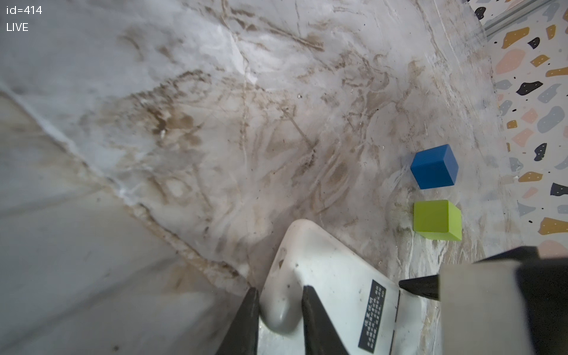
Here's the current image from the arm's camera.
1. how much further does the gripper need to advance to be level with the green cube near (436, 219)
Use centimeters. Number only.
9
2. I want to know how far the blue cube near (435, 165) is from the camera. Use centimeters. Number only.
20
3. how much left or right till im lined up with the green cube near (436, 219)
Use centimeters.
15 right
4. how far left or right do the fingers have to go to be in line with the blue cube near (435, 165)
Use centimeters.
16 right
